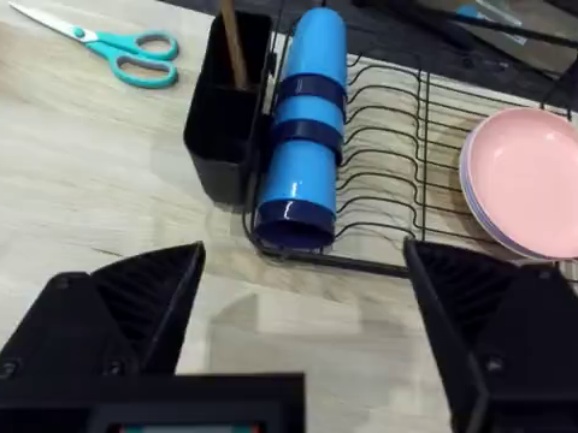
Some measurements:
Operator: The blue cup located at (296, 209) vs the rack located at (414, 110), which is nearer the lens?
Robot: the blue cup
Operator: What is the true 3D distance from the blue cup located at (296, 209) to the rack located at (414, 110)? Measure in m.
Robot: 0.254 metres
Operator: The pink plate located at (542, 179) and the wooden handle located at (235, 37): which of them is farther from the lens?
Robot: the pink plate
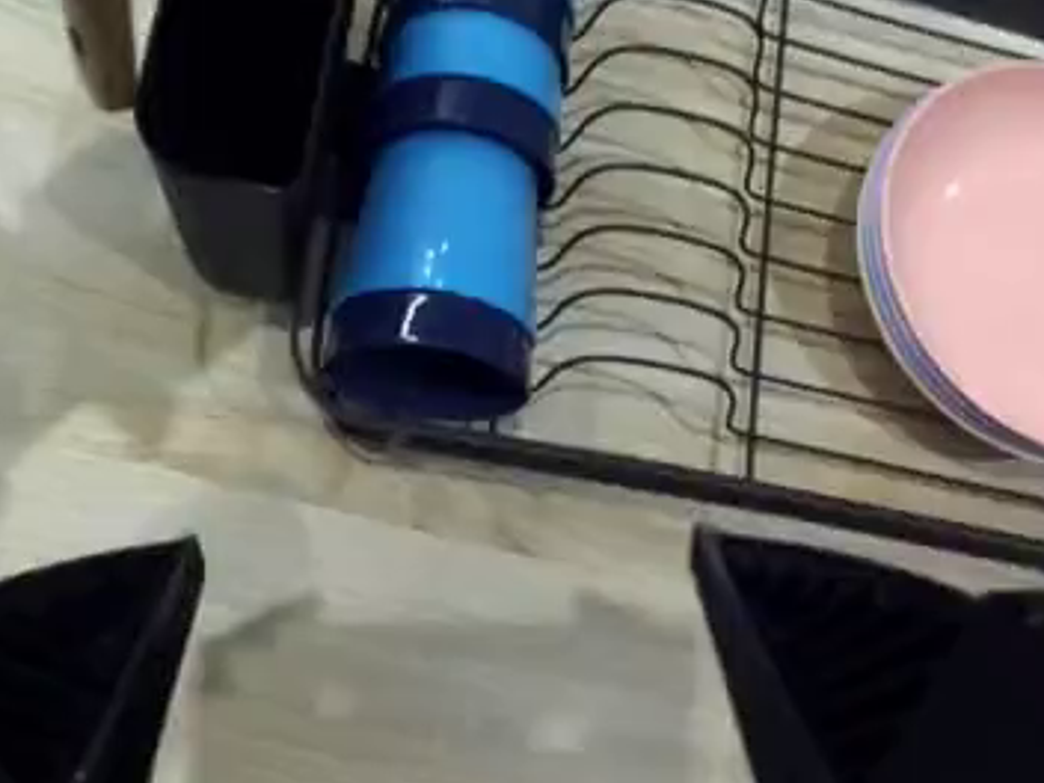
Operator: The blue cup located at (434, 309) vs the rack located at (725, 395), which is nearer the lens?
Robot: the blue cup
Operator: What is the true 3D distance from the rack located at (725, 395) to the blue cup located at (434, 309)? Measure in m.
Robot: 0.172 metres
